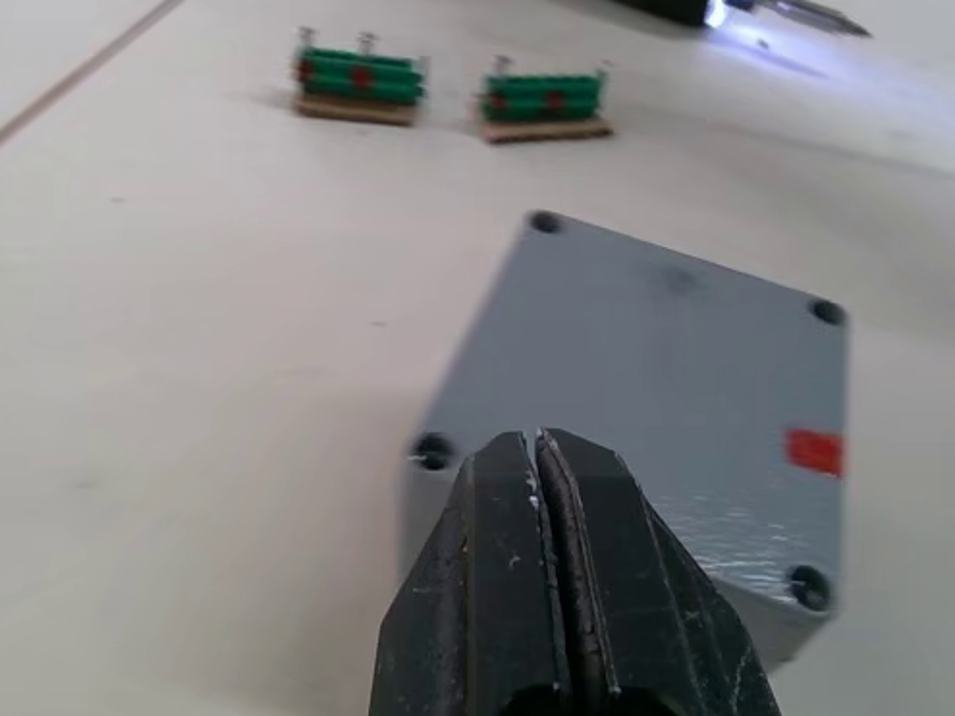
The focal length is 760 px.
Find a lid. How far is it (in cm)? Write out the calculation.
Pixel: (674, 396)
Edge pixels: (440, 383), (842, 487)
Apparent size = sqrt((842 - 440)^2 + (487 - 383)^2) = 415 px
Physical size ≈ 7.1 cm
Depth = focal length * physical size / apparent size = 760 * 7.1 / 415 = 13.0 cm
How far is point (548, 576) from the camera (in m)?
0.067
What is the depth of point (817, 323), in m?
0.155
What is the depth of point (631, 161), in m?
0.281
